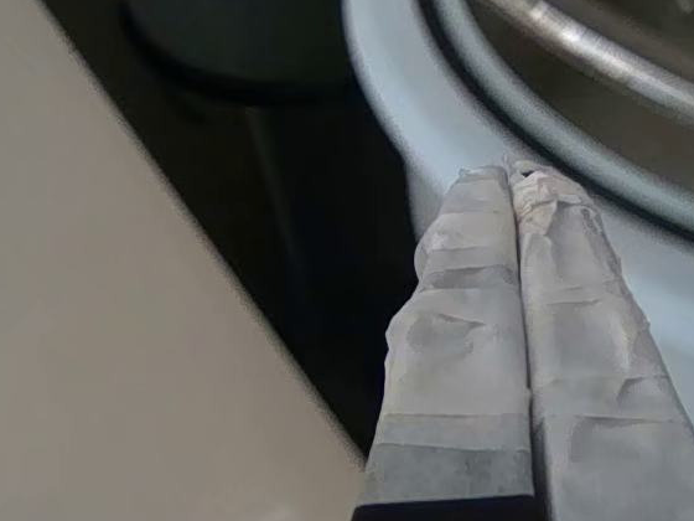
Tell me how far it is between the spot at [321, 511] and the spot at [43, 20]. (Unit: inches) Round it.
Approximately 14 inches

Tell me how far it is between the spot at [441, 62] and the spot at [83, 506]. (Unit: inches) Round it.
Approximately 8 inches

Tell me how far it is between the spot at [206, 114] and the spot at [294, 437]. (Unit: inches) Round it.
Approximately 7 inches

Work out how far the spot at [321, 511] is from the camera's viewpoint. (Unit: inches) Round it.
Approximately 11 inches

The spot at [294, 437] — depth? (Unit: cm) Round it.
Approximately 29 centimeters

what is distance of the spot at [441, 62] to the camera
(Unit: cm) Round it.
Approximately 23 centimeters

